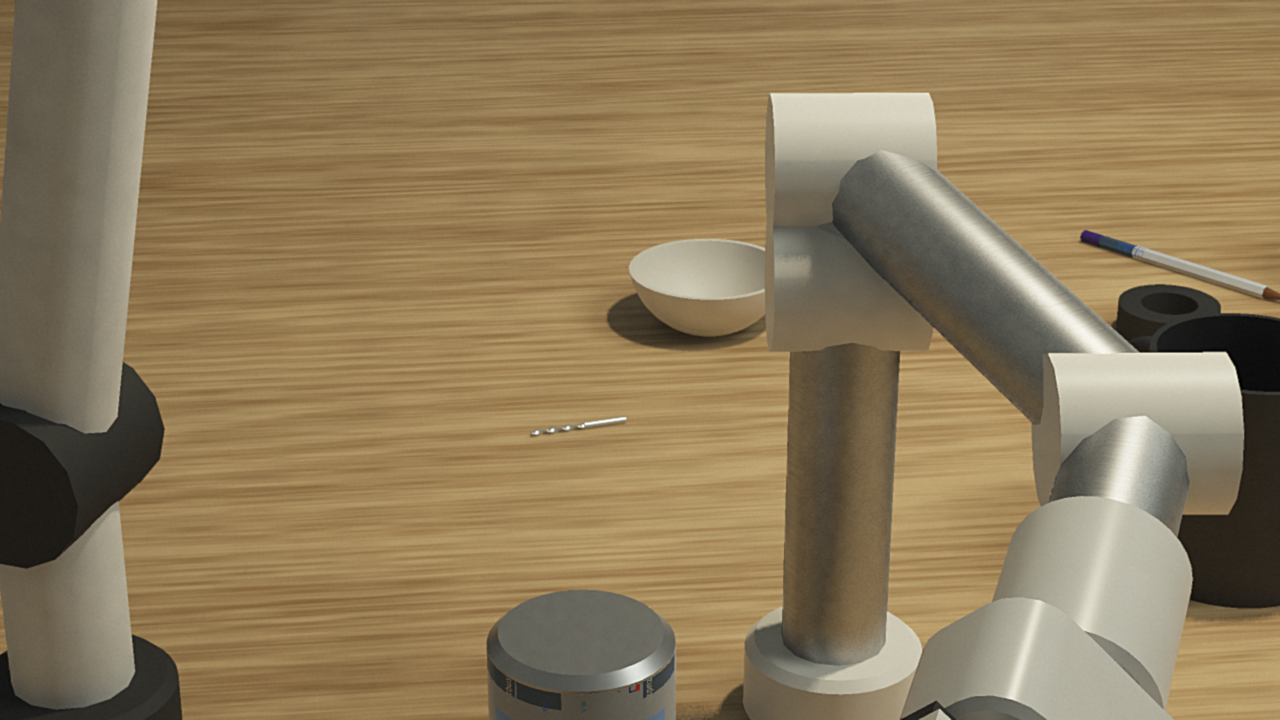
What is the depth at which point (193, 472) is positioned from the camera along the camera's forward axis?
4.047ft

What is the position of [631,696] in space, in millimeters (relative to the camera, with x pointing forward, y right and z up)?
(835, -3, -114)

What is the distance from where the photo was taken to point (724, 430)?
127.8 centimetres

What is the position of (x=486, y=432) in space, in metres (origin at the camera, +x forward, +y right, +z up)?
(1.276, -0.080, -0.038)

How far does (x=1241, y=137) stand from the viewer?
1.699m

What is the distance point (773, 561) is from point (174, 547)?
0.928 feet

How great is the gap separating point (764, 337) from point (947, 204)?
0.492 m

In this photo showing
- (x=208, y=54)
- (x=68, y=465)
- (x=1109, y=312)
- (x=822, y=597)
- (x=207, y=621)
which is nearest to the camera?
(x=68, y=465)

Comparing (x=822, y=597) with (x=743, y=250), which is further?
(x=743, y=250)

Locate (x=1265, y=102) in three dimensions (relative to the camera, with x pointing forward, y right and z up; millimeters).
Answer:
(1768, 450, 185)

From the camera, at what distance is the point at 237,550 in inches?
45.68

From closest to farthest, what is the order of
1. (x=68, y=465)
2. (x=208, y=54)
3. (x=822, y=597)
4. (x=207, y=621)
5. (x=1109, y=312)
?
(x=68, y=465), (x=822, y=597), (x=207, y=621), (x=1109, y=312), (x=208, y=54)

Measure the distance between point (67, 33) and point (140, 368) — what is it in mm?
521

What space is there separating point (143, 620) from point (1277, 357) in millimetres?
535

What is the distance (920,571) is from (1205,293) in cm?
34.6

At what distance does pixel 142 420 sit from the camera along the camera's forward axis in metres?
0.957

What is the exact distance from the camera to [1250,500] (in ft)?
3.576

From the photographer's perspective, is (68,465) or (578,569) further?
(578,569)

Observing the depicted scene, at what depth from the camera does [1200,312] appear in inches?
54.04

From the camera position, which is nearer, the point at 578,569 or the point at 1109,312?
the point at 578,569

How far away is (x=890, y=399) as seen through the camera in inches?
37.83

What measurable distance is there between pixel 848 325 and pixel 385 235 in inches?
25.34

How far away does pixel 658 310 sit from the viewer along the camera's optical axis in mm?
1372
